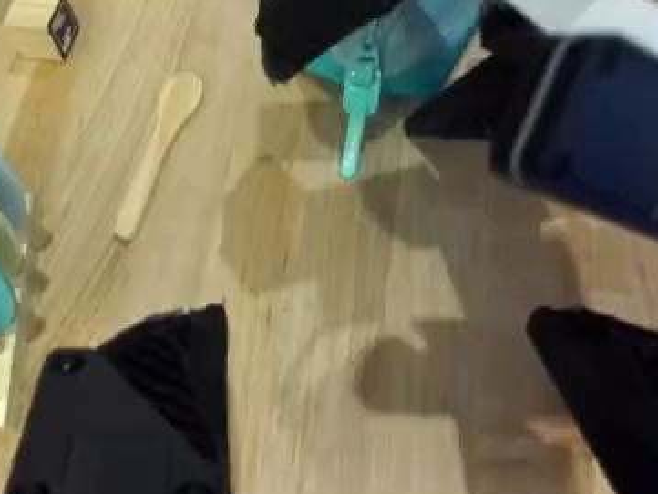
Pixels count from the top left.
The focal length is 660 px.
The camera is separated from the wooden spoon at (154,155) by 363 mm.
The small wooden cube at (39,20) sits 376 mm from the camera.
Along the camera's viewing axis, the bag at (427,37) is 342 mm out.
